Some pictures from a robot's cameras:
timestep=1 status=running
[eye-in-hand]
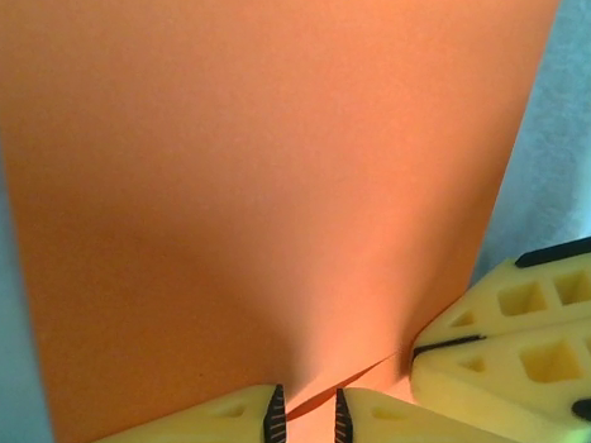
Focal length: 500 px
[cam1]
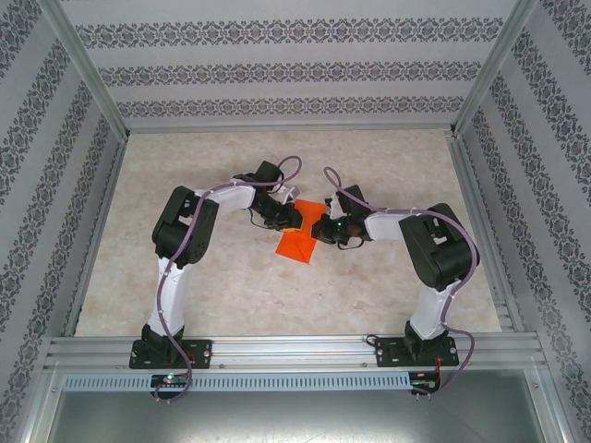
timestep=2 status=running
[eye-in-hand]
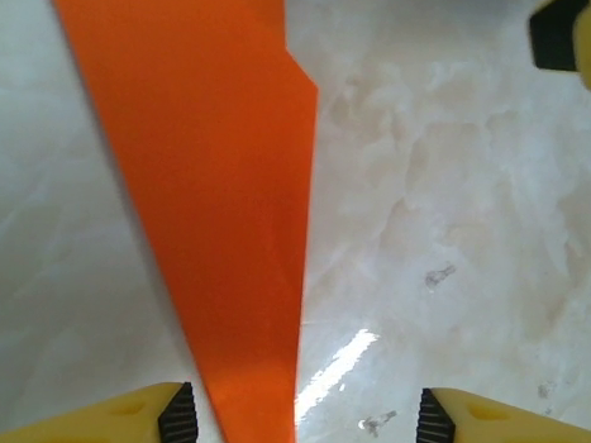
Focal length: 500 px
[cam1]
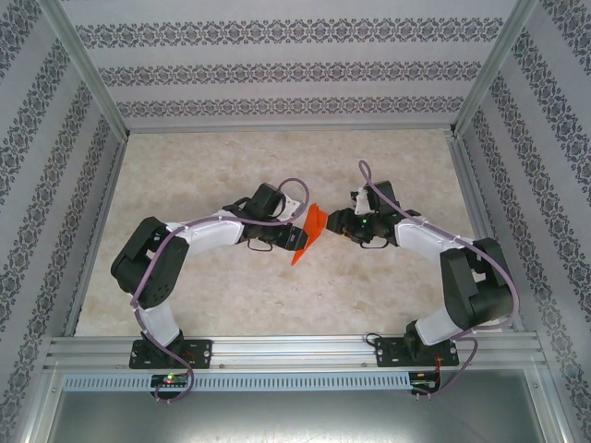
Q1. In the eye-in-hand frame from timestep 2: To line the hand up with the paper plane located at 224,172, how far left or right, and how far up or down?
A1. Left by 0.024 m and up by 0.023 m.

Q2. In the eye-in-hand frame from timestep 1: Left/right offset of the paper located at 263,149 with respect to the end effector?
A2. Left by 0.007 m.

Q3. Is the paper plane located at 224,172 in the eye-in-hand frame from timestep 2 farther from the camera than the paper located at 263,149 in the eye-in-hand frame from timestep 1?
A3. Yes.

